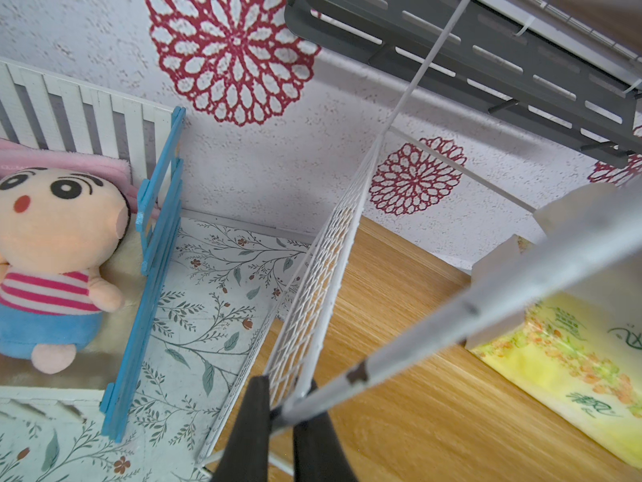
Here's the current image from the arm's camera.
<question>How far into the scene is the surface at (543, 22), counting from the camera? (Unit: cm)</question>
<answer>31.8cm</answer>
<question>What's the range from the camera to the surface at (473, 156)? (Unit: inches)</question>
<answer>19.7in</answer>
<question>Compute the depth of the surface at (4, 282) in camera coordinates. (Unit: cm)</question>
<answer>20.3cm</answer>
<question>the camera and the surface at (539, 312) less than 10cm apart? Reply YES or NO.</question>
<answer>NO</answer>
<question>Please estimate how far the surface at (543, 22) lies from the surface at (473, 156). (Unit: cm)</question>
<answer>20.0cm</answer>
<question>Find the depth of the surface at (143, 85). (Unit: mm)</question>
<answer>329mm</answer>
